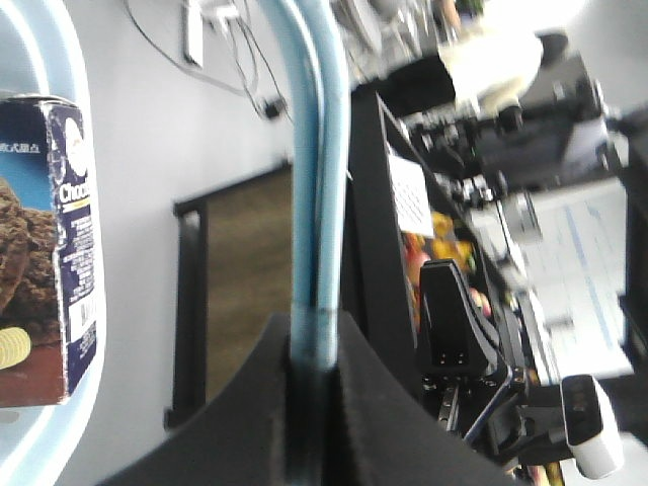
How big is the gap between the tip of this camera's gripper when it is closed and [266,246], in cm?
114.9

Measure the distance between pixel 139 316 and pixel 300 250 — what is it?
127.2 cm

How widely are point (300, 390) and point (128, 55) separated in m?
1.573

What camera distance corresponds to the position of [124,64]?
1446 mm

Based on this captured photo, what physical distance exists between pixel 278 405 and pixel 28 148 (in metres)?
0.173

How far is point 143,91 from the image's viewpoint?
150.9 centimetres

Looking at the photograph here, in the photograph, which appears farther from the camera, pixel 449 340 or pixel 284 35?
pixel 449 340

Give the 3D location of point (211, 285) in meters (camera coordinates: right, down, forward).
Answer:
(-0.263, 0.168, 1.311)

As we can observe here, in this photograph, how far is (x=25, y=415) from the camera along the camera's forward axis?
0.247 metres

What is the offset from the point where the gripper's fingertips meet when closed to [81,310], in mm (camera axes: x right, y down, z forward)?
(-114, 14, 129)

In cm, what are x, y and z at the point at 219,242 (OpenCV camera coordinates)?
(-24.6, 5.7, 133.4)

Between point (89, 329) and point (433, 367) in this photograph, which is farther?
point (433, 367)

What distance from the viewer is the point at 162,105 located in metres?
1.574

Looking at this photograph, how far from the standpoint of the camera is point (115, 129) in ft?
4.495

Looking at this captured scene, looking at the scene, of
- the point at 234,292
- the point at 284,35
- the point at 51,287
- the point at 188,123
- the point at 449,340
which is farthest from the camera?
the point at 188,123

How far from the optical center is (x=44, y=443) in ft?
0.796

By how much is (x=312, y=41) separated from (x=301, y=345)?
67 millimetres

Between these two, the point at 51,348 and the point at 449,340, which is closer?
the point at 51,348

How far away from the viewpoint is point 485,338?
34.5 cm

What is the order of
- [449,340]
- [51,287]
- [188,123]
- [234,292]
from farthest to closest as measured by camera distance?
[188,123]
[234,292]
[449,340]
[51,287]

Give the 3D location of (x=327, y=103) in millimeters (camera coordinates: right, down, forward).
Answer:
(3, -20, 86)

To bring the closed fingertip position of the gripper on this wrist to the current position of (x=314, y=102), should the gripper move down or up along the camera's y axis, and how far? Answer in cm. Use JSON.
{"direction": "up", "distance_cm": 5.0}

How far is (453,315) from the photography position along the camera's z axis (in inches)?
14.07

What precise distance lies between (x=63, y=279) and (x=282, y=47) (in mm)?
196

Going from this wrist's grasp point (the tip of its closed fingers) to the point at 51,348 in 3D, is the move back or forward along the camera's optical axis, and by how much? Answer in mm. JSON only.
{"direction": "forward", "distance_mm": 111}

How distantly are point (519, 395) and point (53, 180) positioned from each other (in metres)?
0.343

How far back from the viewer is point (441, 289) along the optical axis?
1.495 ft
